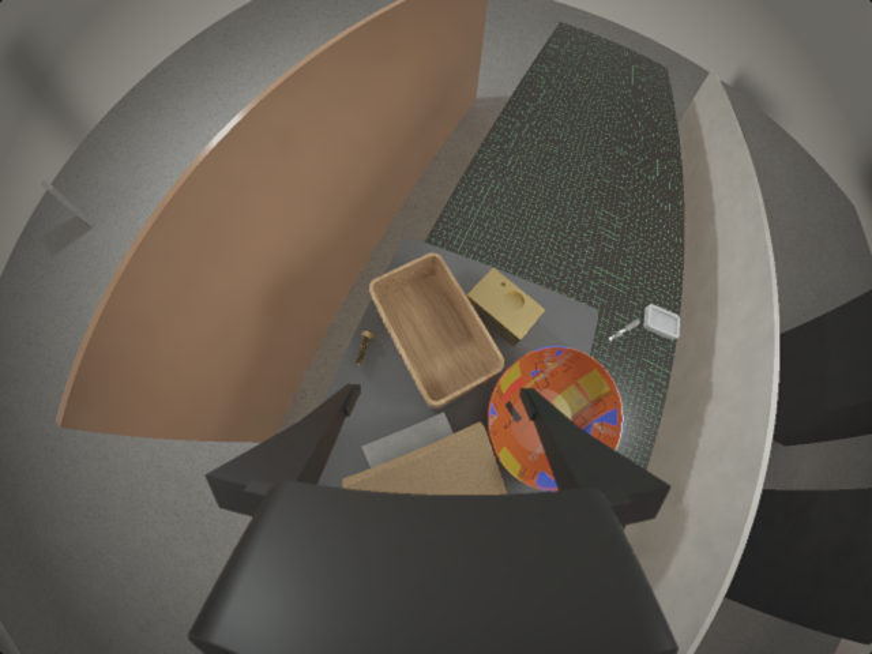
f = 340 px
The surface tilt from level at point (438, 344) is 0°.
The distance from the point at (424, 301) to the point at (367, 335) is 105 mm.
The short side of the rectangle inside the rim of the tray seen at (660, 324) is 36 mm.
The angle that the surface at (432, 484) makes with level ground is 33°.
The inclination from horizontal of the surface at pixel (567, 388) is 40°.
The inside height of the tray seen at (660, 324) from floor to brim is 8 mm.
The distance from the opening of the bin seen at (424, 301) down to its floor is 63 mm.
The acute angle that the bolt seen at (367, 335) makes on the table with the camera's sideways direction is 74°.
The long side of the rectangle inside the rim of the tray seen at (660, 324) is 66 mm.
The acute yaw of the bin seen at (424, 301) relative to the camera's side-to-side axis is 62°.
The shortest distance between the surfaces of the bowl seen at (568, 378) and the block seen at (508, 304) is 34 mm.
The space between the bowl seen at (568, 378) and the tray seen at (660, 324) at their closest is 180 mm.
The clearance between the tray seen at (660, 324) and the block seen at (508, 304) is 213 mm.
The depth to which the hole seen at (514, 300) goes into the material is 12 mm.
